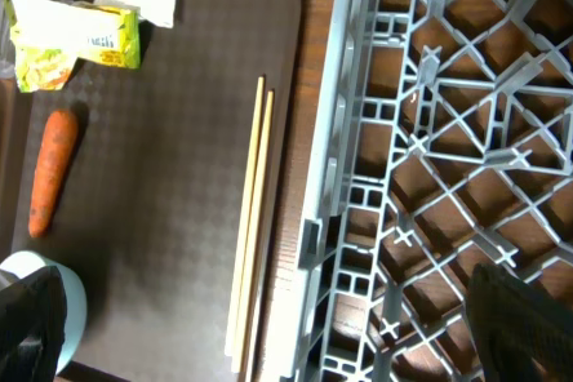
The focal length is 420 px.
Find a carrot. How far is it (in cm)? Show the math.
Location: (61, 130)
Edges: (29, 230), (68, 109)
Size in pixels = √((68 − 29)² + (230 − 109)²) = 127 px
Physical size ≈ 12.9 cm
Distance = focal length × physical size / size in pixels = 420 × 12.9 / 127 = 42.7 cm
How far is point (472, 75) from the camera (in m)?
0.307
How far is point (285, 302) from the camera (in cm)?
34.7
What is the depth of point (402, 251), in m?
0.320
